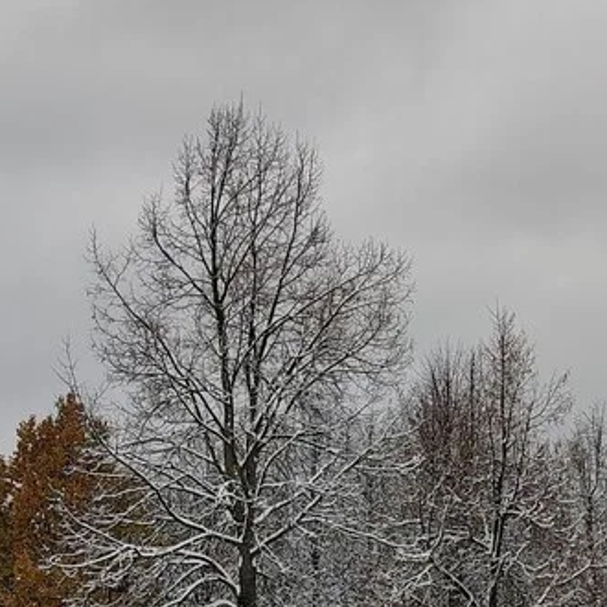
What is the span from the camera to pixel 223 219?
959 inches

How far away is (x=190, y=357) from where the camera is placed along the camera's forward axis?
2397 centimetres

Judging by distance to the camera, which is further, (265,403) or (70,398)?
(70,398)

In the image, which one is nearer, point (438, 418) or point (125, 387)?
point (125, 387)

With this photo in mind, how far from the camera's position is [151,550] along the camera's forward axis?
22.1 metres

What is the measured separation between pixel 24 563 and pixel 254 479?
1234cm

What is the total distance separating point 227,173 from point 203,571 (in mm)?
8609

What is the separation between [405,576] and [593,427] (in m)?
30.3

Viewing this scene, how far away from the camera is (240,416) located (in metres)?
24.1

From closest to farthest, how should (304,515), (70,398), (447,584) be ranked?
(304,515) < (447,584) < (70,398)

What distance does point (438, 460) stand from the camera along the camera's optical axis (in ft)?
112

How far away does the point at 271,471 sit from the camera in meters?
25.0

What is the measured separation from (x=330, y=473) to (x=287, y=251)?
4878 mm

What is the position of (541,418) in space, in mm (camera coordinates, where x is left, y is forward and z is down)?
(-6203, 28649, 2992)

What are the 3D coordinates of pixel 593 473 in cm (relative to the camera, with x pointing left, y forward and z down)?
(-1428, 5394, 837)

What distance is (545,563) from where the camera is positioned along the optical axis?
2768cm

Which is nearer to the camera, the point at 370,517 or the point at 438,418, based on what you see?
the point at 370,517

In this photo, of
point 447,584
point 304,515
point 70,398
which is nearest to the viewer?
point 304,515

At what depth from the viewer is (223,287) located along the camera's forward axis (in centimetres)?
2422

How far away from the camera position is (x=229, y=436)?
76.0 ft

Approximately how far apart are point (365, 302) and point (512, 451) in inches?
296

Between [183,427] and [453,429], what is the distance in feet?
51.2

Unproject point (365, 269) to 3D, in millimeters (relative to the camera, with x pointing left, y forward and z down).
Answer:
(-1321, 23863, -714)
